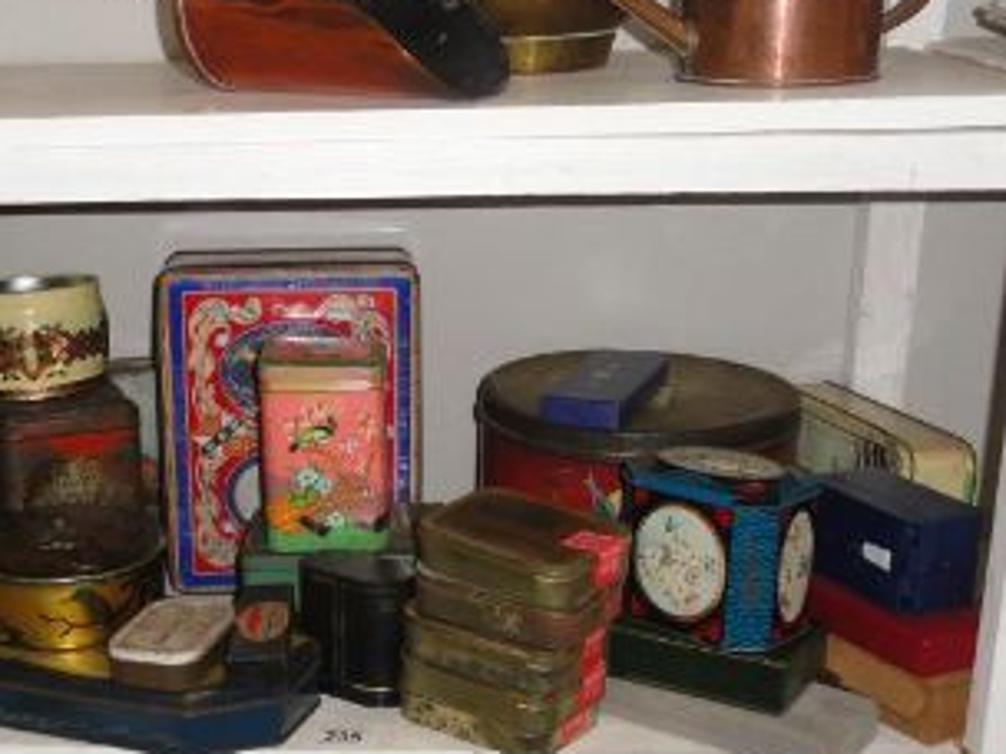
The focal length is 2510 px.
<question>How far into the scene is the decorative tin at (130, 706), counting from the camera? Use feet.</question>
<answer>5.6ft.</answer>
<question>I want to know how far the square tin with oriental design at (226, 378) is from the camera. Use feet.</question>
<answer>6.1ft.</answer>
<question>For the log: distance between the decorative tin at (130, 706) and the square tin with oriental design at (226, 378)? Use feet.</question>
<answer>0.9ft.</answer>
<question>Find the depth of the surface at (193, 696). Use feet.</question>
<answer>5.6ft.</answer>
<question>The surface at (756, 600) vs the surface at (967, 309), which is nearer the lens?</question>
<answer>The surface at (756, 600).</answer>
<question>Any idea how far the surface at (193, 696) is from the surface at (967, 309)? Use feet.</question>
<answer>2.4ft.</answer>
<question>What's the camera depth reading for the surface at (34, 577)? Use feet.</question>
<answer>5.8ft.</answer>
